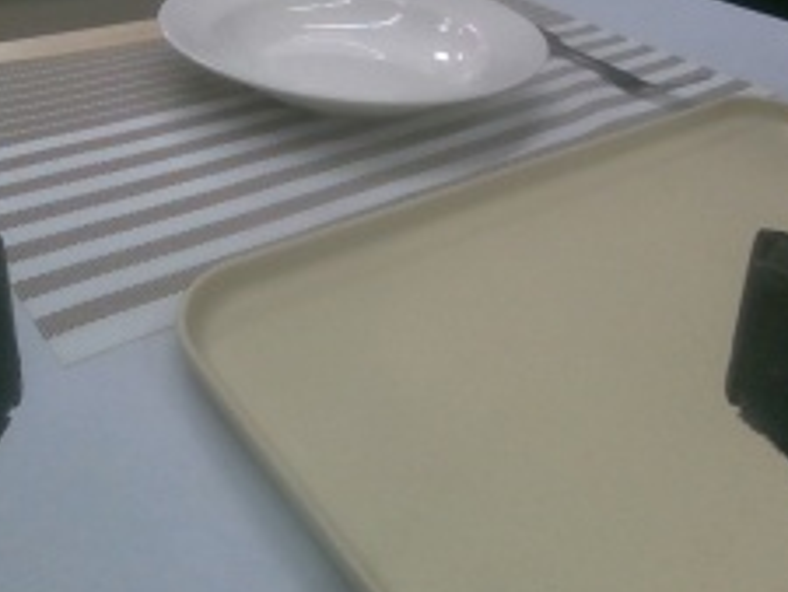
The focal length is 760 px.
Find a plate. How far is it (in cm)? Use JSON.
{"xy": [348, 29], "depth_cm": 48.3}
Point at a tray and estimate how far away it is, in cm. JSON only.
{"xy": [534, 320], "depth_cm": 26.8}
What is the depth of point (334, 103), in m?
0.348
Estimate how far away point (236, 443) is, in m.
0.219
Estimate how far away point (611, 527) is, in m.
0.199
